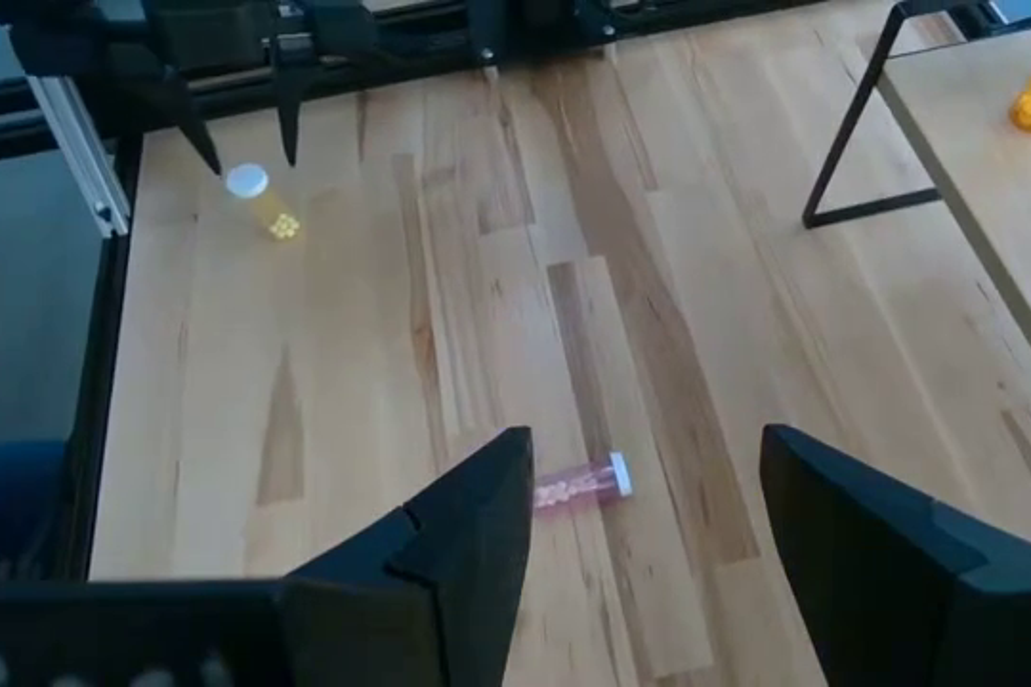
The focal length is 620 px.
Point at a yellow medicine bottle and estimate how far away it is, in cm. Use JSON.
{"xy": [249, 187], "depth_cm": 42.1}
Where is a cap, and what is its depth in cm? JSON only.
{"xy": [617, 457], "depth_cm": 37.6}
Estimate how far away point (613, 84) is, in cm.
53.4
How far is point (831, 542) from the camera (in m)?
0.081
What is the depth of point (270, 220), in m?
0.459
